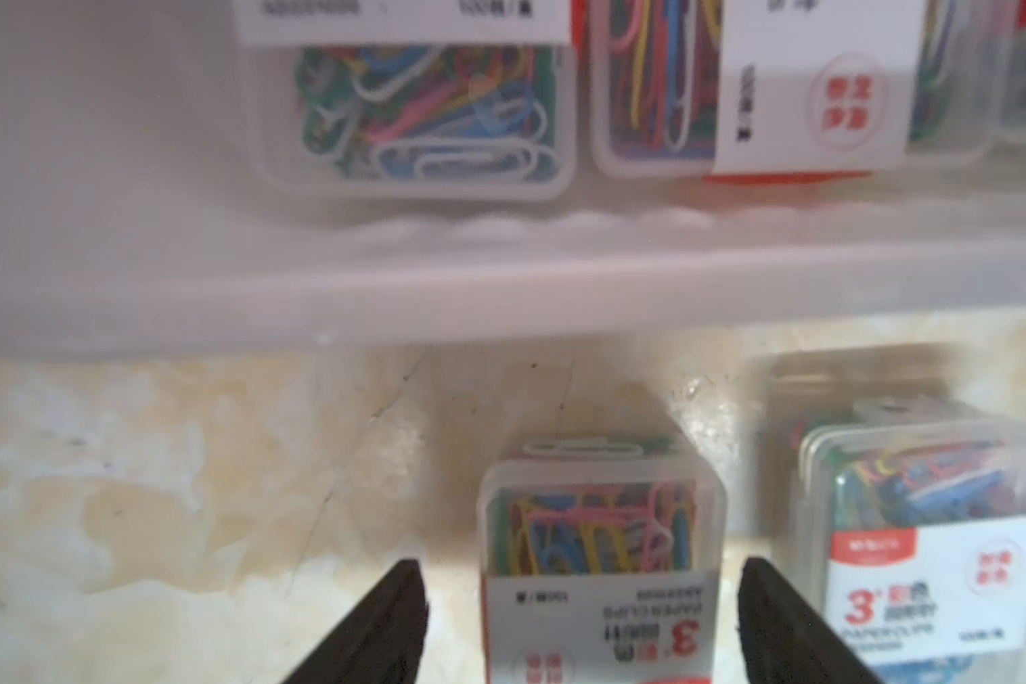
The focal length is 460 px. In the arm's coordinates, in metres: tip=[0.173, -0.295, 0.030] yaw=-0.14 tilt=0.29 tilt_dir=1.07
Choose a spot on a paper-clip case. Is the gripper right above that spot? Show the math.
Paper-clip case: pixel (604, 522)
Going straight down, the gripper lands at: (579, 583)
Gap right in the image ~ 0.005 m
Gap up in the image ~ 0.012 m
Image right, in the arm's axes = (cos(yaw), sin(yaw)) = (cos(-0.14), sin(-0.14)) = (0.990, -0.140)
Image up, in the arm's axes = (-sin(yaw), cos(yaw)) = (0.140, 0.990)
Move = gap right * image right + gap up * image up = 0.005 * (0.990, -0.140) + 0.012 * (0.140, 0.990) = (0.007, 0.011) m
Target = tip + move = (0.173, -0.295) + (0.007, 0.011) = (0.180, -0.284) m
Length of the move = sqrt(0.007**2 + 0.011**2) = 0.013 m
Lined up (within 0.02 m)? 0.013 < 0.02, so yes
